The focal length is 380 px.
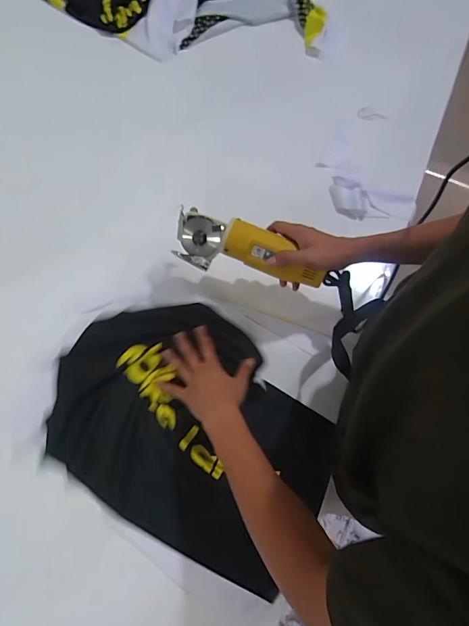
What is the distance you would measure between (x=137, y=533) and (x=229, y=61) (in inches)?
43.38

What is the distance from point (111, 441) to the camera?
1.983ft

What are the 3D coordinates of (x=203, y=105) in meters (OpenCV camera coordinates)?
(-0.088, -0.594, 1.102)

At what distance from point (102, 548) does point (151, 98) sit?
3.423 ft

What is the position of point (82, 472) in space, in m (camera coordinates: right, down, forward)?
(-0.227, 0.238, 0.575)

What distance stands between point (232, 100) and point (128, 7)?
338mm

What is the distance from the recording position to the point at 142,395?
63.3cm

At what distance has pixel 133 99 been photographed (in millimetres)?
1030

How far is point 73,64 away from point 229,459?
1.01m

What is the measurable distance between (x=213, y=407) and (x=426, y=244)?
38.3cm

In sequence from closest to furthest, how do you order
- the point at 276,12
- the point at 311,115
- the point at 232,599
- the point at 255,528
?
the point at 255,528
the point at 232,599
the point at 276,12
the point at 311,115

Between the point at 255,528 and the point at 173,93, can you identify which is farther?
the point at 173,93

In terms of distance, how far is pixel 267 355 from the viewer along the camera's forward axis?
667mm

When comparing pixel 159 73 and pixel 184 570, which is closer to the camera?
pixel 184 570

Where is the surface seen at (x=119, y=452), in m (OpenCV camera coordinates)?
(-0.178, 0.216, 0.596)

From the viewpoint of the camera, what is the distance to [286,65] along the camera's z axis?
1.10 metres

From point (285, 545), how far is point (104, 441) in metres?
0.33

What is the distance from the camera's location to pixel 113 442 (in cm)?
60.4

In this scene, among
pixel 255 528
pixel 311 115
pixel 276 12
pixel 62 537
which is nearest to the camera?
pixel 255 528

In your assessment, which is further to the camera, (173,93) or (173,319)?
(173,93)

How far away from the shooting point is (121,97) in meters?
1.01

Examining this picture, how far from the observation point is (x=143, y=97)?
1.03 m

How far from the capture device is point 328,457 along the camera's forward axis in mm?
615
